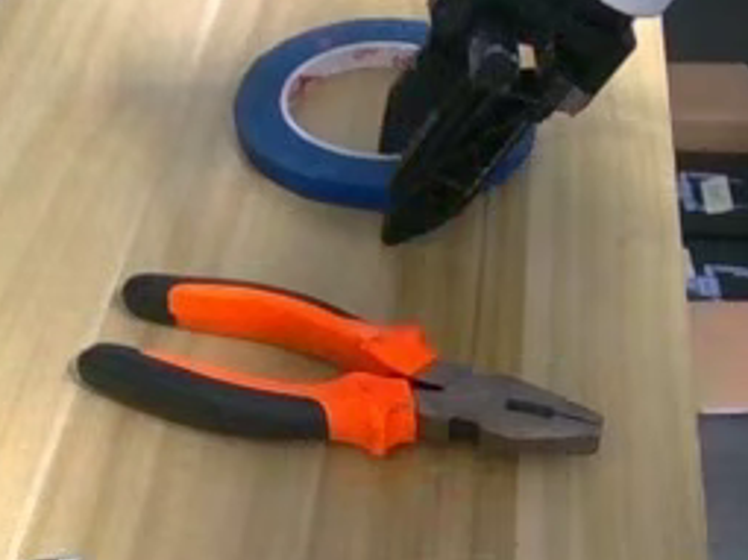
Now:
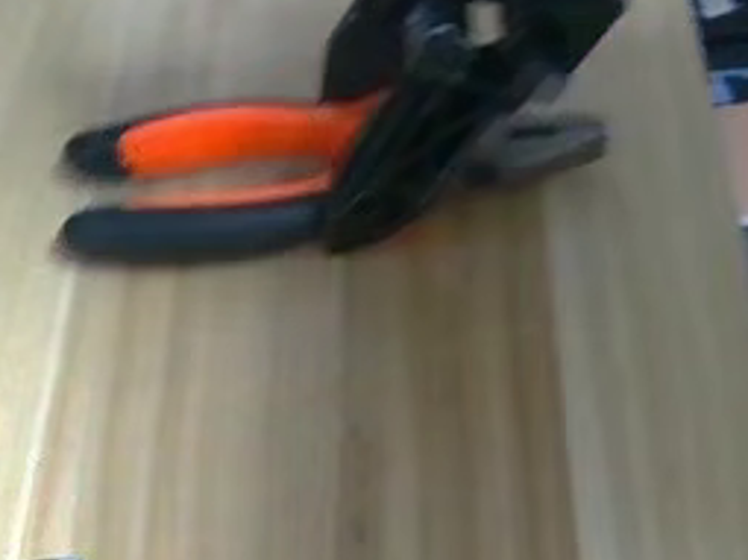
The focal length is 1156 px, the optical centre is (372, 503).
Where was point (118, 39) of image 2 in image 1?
[145, 197]
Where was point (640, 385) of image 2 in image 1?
out of view
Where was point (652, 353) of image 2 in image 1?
out of view
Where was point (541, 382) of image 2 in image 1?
out of view
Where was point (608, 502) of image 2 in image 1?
out of view
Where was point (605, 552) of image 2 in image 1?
out of view
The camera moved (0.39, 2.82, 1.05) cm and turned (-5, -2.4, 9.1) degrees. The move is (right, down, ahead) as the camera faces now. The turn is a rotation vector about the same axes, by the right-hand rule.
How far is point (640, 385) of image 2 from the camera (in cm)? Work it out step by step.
In image 1: out of view, so can't triangulate
Estimated depth ≈ 30.3 cm
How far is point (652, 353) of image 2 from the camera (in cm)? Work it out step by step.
In image 1: out of view, so can't triangulate
Estimated depth ≈ 30.7 cm
